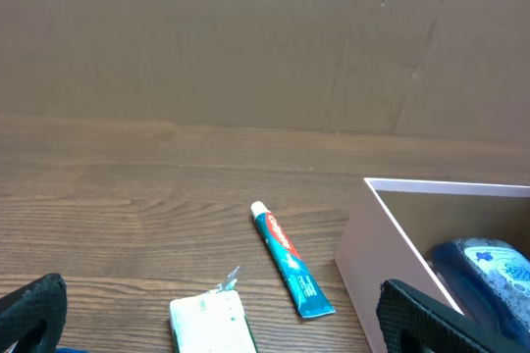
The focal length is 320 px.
The straight-line distance between the gripper tips and the blue soap bottle @ column 489, row 274 is 29.7 centimetres.
